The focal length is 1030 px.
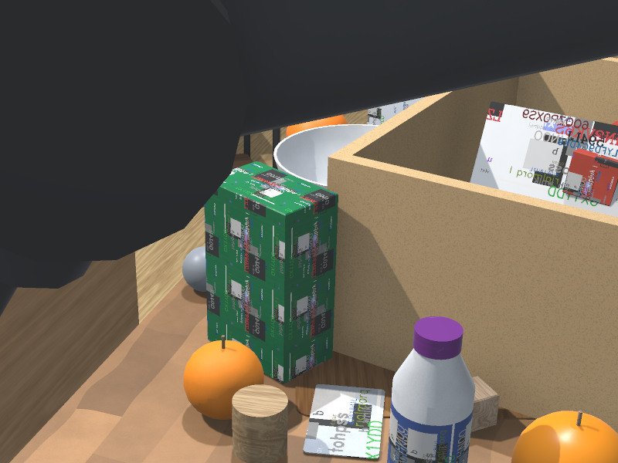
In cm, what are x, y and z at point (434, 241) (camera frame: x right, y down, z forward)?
(9.3, 0.7, 76.2)

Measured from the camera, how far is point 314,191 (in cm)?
78.0

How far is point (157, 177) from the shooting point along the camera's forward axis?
30.1 centimetres

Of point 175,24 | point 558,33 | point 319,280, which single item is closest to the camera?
point 175,24

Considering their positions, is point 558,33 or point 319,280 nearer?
point 558,33

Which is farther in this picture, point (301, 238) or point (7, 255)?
point (301, 238)

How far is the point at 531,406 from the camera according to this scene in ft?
2.531

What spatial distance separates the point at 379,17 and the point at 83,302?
107.8 centimetres

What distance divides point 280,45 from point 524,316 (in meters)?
0.484

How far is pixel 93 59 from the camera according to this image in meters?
0.283

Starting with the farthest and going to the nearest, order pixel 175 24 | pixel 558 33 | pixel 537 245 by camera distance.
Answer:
1. pixel 537 245
2. pixel 558 33
3. pixel 175 24

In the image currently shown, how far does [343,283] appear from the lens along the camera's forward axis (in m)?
0.821

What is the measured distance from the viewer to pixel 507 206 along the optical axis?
2.362 ft

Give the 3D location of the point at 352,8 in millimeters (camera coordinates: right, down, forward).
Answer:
(13, -66, 306)

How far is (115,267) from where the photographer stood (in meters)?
1.401

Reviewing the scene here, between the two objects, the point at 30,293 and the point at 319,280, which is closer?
the point at 319,280

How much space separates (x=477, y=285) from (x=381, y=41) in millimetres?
467

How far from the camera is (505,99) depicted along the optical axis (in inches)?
42.20

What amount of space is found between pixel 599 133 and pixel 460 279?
0.220 meters

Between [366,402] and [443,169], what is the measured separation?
0.273 metres

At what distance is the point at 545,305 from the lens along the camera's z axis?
0.734 metres

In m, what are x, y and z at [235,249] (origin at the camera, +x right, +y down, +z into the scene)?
(-0.056, 0.014, 0.797)

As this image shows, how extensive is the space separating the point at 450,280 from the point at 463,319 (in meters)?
0.032
